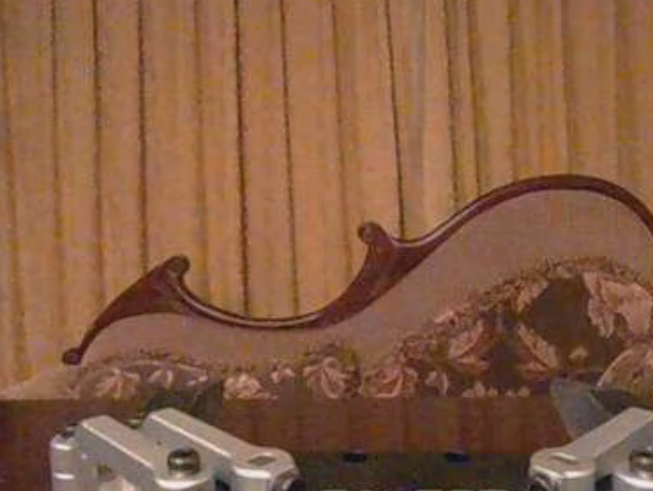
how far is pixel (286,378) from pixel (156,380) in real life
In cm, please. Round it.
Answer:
32 cm.
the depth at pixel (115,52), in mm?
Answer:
2531 mm.
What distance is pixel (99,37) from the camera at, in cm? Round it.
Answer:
254 cm.
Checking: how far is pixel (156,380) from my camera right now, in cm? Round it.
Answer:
172 cm.
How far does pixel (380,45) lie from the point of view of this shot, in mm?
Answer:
2393 mm.
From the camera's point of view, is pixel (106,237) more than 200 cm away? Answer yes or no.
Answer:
Yes.
